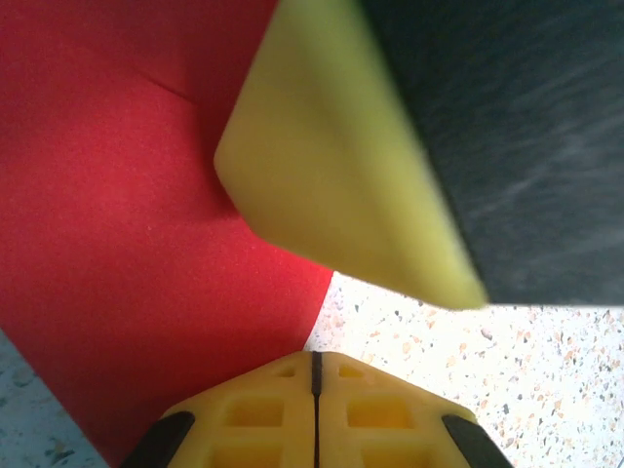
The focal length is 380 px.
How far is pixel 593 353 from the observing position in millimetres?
150

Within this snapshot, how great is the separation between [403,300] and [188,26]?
0.280ft

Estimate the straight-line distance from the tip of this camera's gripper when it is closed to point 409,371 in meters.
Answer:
0.033

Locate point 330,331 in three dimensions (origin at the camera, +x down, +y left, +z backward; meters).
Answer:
(0.025, -0.005, -0.098)

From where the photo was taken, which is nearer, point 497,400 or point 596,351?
point 497,400

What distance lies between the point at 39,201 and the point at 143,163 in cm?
1.9

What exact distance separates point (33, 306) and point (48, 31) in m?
0.049

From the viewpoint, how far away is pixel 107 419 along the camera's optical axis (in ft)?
0.246

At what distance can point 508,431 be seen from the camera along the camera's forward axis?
5.16 inches

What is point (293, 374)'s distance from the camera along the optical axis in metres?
0.079

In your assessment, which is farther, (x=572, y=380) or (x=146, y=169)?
(x=572, y=380)

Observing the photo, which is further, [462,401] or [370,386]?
[462,401]

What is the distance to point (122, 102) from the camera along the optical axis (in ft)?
0.239

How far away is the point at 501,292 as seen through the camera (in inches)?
1.40

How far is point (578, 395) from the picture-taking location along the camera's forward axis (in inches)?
5.80

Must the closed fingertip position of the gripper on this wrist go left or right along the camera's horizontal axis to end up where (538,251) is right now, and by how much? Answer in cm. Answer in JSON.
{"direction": "right", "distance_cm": 1.9}

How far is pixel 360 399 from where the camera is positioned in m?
0.069

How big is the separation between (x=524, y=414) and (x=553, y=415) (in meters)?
0.017

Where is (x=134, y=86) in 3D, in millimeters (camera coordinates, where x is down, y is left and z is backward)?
(-29, 35, -74)

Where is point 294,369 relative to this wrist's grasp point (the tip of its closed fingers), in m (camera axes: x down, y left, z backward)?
(-0.006, 0.005, 0.013)

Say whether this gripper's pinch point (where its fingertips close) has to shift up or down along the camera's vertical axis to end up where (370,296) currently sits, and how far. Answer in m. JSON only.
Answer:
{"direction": "up", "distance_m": 0.017}

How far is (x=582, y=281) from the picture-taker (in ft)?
0.109

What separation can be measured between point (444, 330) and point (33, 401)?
10.3 cm

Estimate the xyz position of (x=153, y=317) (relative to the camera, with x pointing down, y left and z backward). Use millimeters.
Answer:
(17, 33, -78)

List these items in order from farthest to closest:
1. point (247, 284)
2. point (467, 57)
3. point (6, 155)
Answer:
point (247, 284), point (6, 155), point (467, 57)

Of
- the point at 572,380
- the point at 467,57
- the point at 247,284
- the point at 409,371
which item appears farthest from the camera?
the point at 572,380
